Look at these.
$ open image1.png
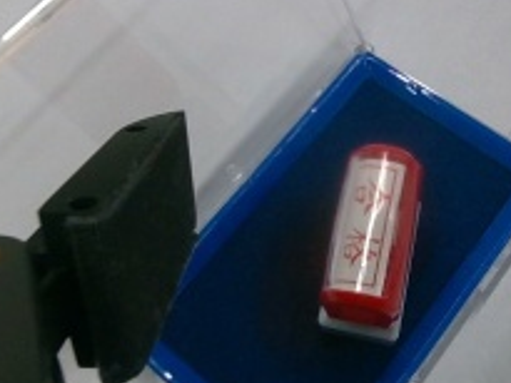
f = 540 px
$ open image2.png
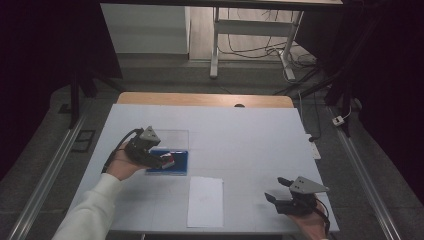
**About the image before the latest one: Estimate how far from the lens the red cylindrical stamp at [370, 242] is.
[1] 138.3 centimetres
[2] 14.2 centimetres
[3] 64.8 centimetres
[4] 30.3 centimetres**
[2]

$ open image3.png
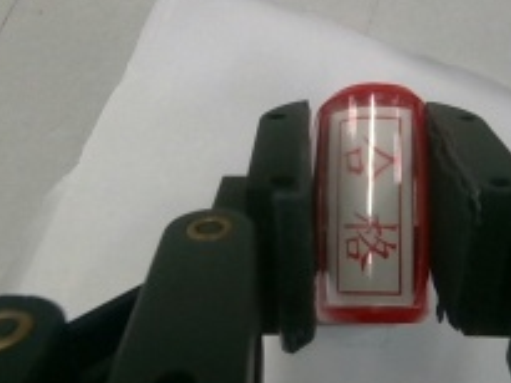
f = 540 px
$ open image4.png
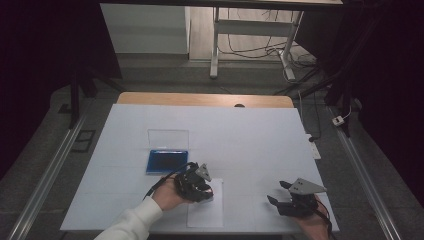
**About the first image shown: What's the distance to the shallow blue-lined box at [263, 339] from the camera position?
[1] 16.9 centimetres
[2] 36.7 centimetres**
[1]

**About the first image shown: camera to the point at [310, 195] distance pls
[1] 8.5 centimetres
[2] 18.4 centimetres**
[2]

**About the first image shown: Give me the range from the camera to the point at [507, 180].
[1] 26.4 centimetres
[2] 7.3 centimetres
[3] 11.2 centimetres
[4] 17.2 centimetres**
[4]

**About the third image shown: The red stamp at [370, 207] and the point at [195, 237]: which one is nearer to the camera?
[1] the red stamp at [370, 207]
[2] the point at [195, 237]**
[2]

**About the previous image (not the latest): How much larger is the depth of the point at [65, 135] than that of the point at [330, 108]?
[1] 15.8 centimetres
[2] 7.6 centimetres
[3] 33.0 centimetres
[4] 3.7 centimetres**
[4]

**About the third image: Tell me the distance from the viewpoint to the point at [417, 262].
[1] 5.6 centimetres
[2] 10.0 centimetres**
[2]

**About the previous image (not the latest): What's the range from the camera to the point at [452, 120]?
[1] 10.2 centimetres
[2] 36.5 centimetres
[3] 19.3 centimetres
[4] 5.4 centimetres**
[1]

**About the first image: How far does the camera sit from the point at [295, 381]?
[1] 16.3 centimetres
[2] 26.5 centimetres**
[1]

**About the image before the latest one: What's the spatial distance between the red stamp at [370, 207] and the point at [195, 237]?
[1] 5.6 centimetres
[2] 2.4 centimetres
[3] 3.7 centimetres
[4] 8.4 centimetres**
[3]

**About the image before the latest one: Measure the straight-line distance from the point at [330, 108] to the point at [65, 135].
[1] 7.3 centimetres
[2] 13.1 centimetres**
[1]

